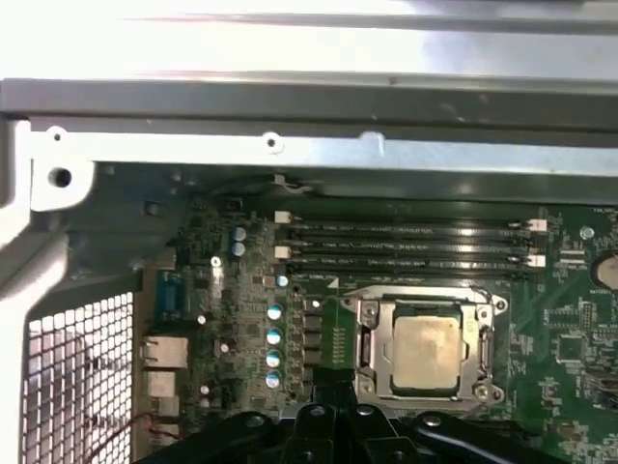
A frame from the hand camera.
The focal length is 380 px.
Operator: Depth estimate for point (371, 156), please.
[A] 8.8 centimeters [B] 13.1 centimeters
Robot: [A] 8.8 centimeters
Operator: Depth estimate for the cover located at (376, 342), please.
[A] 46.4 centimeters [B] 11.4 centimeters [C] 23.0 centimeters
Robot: [C] 23.0 centimeters
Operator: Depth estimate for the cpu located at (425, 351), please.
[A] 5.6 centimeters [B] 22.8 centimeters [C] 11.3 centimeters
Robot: [B] 22.8 centimeters
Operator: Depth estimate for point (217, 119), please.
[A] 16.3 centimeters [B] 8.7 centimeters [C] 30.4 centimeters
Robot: [B] 8.7 centimeters
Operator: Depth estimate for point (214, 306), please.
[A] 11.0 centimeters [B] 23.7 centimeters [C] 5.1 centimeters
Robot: [B] 23.7 centimeters
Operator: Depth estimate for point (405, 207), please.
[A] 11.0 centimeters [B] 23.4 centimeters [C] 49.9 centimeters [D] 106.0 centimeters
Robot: [B] 23.4 centimeters
